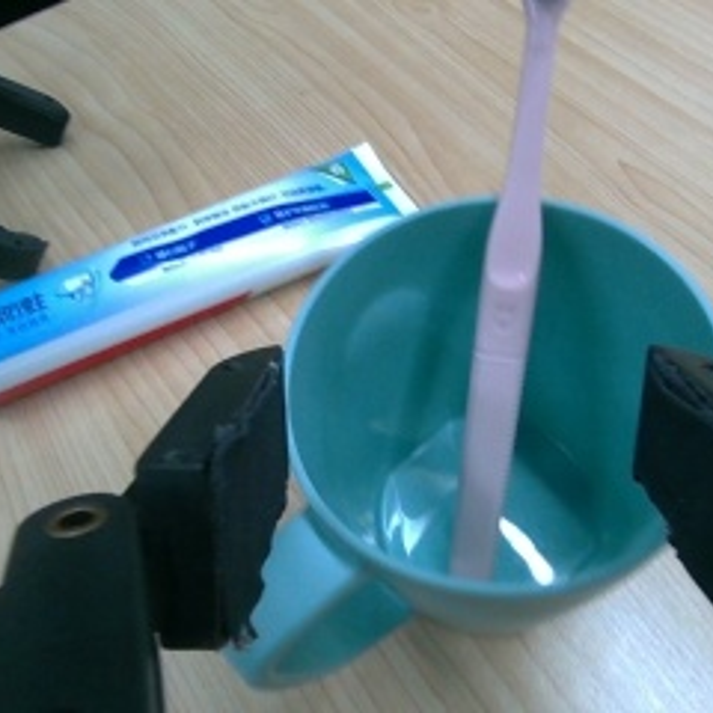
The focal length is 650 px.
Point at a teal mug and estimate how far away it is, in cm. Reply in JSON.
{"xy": [375, 366], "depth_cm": 17.2}
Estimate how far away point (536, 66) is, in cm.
13.4
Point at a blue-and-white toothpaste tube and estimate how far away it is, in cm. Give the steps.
Position in the image: (69, 319)
Opposite edges: (119, 244), (157, 338)
Apparent size = √((157 − 119)² + (338 − 244)²) = 101 px
Actual size ≈ 3.8 cm
Distance = focal length × actual size / apparent size = 650 × 3.8 / 101 = 24.5 cm
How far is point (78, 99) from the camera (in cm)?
34.5
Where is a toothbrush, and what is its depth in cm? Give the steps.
Position in the image: (512, 254)
Opposite edges: (484, 285), (537, 291)
Apparent size = √((537 − 484)² + (291 − 285)²) = 53 px
Actual size ≈ 1.2 cm
Distance = focal length × actual size / apparent size = 650 × 1.2 / 53 = 14.7 cm
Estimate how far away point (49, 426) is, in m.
0.242
